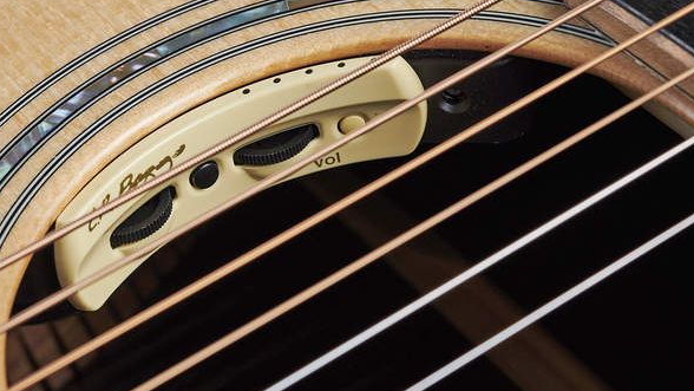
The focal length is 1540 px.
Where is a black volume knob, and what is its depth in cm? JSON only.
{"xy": [275, 147], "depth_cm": 21.0}
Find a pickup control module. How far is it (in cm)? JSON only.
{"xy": [234, 161], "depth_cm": 20.8}
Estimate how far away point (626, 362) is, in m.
0.25
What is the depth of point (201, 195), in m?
0.21
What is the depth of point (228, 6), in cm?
21.0
